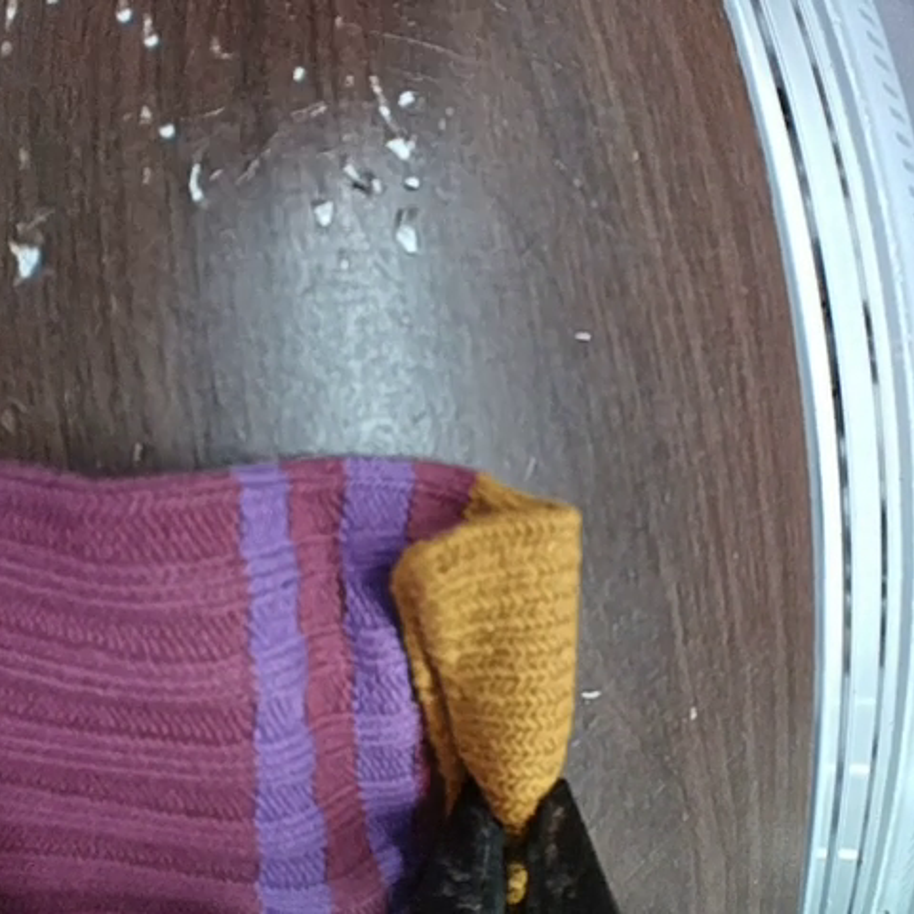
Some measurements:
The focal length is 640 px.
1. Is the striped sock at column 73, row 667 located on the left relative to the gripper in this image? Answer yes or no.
yes
